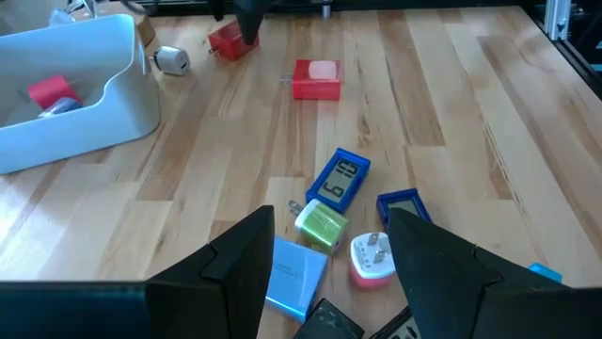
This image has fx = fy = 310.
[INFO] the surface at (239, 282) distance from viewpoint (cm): 7
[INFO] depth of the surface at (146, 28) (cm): 49
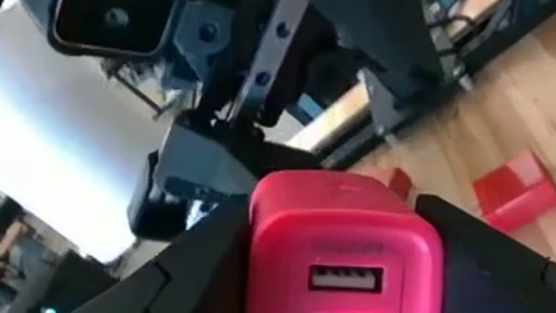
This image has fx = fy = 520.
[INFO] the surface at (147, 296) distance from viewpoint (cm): 7
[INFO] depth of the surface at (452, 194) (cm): 50
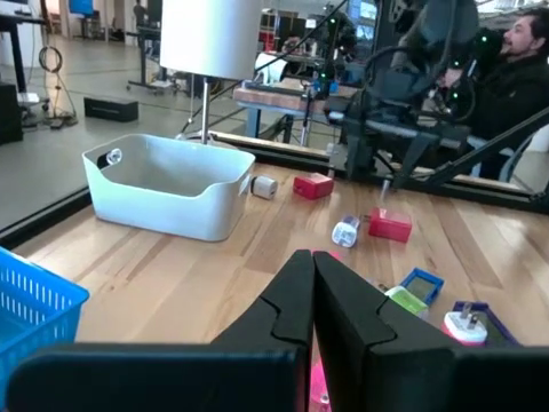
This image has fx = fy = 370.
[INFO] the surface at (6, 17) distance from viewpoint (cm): 335
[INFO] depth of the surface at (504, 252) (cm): 54
